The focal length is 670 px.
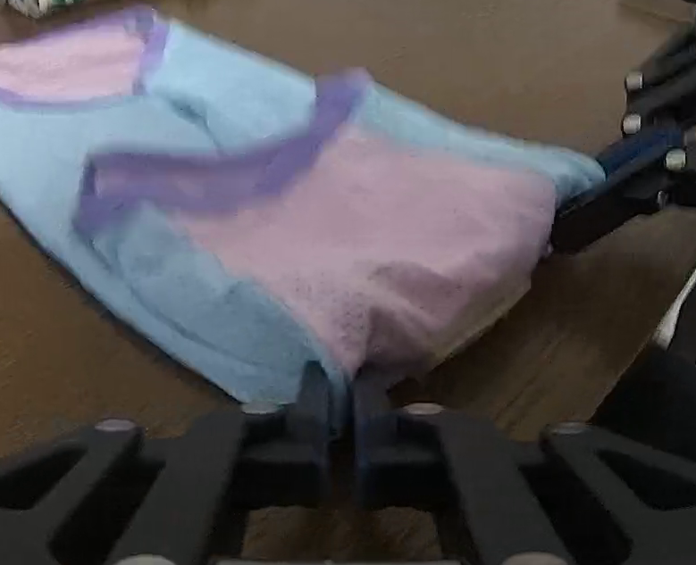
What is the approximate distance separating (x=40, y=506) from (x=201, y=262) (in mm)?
130

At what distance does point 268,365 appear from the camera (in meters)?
0.169

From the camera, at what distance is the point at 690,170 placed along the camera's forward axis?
18.9cm

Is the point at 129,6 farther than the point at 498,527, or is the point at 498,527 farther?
the point at 129,6

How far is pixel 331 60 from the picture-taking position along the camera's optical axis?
14.75 inches

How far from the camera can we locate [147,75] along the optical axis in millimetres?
335

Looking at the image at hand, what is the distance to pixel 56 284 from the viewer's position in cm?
21.8

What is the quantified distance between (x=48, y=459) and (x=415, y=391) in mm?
115

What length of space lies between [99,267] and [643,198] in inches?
7.18

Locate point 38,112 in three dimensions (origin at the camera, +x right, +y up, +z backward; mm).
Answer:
(-159, 84, -309)

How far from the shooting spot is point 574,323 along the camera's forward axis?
0.207 meters

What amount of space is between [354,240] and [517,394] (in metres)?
0.066

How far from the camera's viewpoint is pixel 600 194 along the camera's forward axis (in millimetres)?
209

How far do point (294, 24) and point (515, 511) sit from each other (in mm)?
413

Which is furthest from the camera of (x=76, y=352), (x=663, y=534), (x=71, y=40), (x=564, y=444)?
(x=71, y=40)

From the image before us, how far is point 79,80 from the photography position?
0.341 meters

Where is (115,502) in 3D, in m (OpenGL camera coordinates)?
(-0.030, -0.030, -0.082)

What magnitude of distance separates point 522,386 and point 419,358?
0.036 metres

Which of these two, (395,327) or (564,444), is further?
(395,327)

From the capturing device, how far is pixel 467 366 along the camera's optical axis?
0.194 m

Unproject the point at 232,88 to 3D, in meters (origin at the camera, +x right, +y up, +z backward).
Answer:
(-0.057, 0.095, -0.317)

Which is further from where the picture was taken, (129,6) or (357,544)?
(129,6)

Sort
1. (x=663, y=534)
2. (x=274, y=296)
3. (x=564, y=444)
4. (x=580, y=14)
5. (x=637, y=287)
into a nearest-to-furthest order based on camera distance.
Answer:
(x=663, y=534) < (x=564, y=444) < (x=274, y=296) < (x=637, y=287) < (x=580, y=14)
